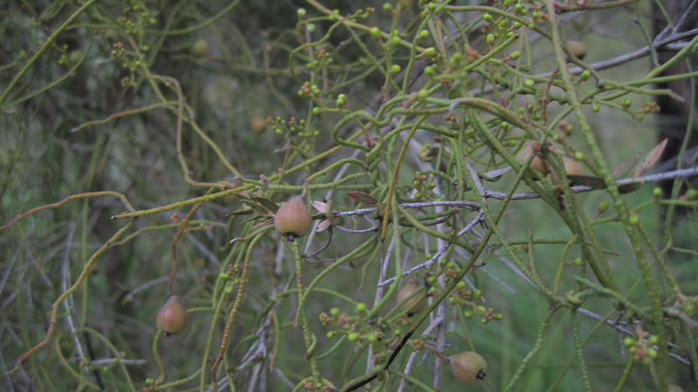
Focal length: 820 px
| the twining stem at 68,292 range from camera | 19 centimetres |
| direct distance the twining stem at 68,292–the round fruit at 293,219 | 6 centimetres |
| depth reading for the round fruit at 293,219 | 18 centimetres |
